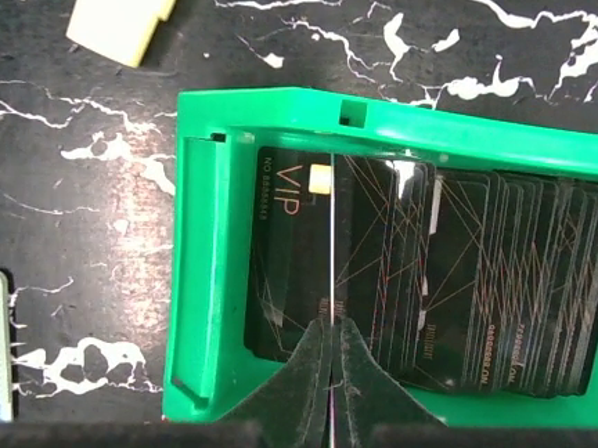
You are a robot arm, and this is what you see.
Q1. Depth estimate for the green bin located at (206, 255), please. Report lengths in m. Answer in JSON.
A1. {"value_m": 0.185}

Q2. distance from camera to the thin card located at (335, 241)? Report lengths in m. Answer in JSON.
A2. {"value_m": 0.215}

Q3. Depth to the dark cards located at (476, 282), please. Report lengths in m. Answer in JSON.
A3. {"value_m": 0.207}

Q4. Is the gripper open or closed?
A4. The gripper looks closed, or nearly so.

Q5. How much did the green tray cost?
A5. I can't tell its price from the photo.

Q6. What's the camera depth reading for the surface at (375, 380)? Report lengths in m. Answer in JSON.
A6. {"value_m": 0.096}

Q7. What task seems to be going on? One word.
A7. Picking

